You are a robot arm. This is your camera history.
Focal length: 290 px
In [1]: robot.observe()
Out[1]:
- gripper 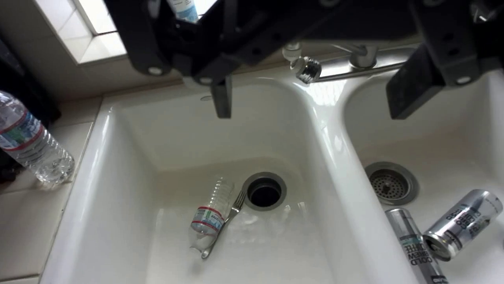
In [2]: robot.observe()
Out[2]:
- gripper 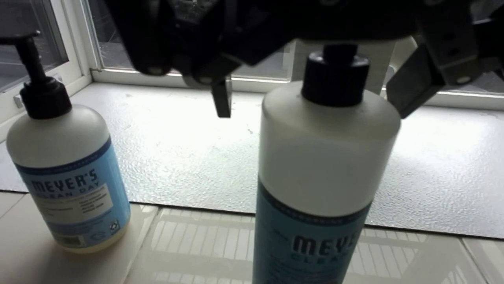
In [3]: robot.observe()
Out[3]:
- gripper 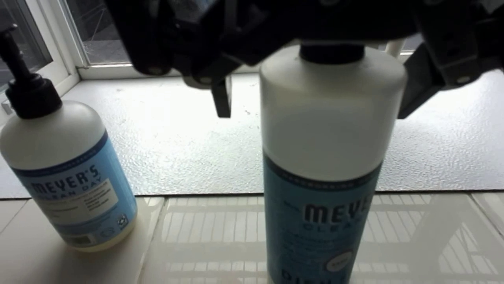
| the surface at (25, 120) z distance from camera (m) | 0.234 |
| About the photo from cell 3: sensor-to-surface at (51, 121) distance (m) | 0.237 |
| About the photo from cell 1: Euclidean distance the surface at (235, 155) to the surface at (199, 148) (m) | 0.073 |
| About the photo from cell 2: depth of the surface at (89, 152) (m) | 0.261 |
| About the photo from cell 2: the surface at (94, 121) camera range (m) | 0.269 |
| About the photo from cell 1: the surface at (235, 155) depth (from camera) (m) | 0.581 |
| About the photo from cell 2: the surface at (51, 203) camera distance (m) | 0.269 |
